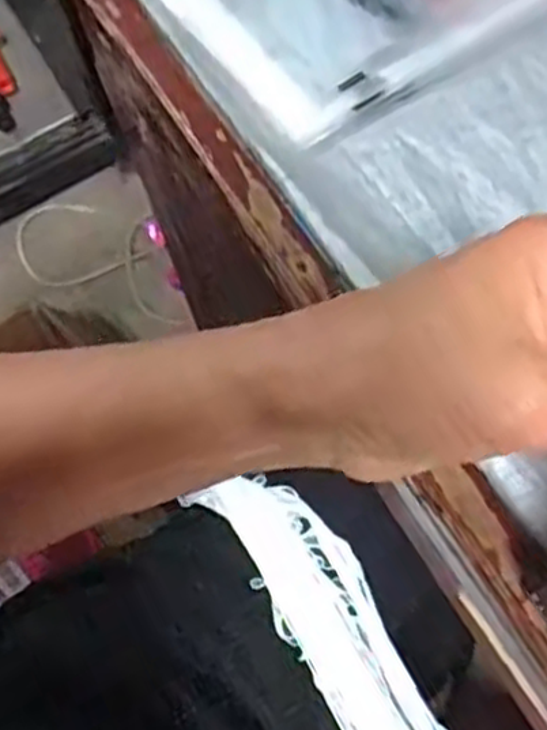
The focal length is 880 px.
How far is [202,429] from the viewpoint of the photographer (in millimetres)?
266

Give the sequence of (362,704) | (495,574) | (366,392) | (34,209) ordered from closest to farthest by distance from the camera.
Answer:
1. (366,392)
2. (495,574)
3. (362,704)
4. (34,209)

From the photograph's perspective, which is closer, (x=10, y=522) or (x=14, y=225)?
(x=10, y=522)

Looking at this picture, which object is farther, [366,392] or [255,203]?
[255,203]

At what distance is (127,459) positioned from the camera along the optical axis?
0.915ft

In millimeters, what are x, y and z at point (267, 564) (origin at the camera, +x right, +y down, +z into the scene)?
(-4, 115, 513)

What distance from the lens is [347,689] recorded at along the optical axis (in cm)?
49.0

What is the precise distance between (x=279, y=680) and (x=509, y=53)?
0.344 metres

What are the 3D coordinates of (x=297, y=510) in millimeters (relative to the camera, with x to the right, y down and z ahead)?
(14, 86, 531)

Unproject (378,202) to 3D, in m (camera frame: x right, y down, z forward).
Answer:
(0.048, -0.075, 0.399)

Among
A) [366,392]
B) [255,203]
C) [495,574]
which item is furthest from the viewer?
[255,203]

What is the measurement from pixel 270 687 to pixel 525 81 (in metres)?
0.335

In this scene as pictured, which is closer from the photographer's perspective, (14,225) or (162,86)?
(162,86)

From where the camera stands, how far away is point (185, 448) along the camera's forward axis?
0.895ft

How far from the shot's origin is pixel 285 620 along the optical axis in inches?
19.70

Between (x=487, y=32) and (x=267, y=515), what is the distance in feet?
0.968

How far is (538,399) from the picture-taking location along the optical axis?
0.762 ft

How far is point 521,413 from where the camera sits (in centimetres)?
23.5

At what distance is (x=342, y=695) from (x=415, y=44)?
0.344 meters

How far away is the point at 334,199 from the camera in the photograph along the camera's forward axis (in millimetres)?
397

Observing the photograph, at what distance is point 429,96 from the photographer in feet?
1.371

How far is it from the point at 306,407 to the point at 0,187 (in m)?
1.019

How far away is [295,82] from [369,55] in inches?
1.58
